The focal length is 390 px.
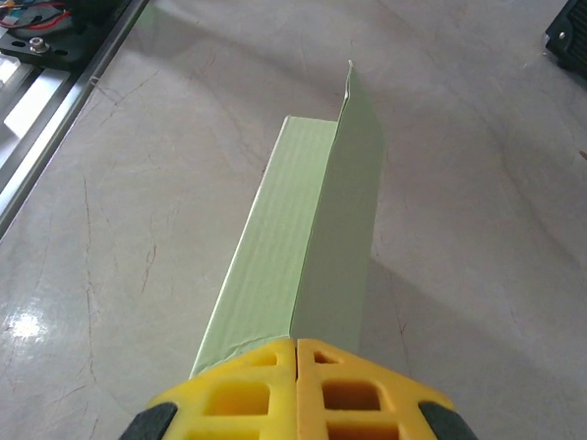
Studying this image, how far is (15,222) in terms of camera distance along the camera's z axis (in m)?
0.24

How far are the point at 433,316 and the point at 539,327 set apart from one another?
7.3cm

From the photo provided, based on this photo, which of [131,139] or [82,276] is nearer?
[82,276]

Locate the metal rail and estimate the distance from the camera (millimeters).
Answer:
[48,107], 297 millimeters

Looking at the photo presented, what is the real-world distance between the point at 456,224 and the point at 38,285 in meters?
0.28

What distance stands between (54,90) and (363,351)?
1.006 feet

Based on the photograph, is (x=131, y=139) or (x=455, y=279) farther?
(x=131, y=139)

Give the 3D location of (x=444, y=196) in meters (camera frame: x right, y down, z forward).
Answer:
(0.118, -0.018, 0.302)

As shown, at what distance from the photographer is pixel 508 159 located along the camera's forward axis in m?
0.34

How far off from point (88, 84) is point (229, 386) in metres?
0.32

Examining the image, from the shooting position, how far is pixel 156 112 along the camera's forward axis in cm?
30.8

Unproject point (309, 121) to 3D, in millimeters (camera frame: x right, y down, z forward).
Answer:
(7, -46, 178)

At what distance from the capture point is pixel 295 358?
80 millimetres

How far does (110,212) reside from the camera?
0.837 feet

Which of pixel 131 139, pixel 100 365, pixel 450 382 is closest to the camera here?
pixel 100 365

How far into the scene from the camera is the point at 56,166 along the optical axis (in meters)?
0.27

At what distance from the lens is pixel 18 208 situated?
248 mm

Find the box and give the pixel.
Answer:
(315, 227)

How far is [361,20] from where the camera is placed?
0.42m
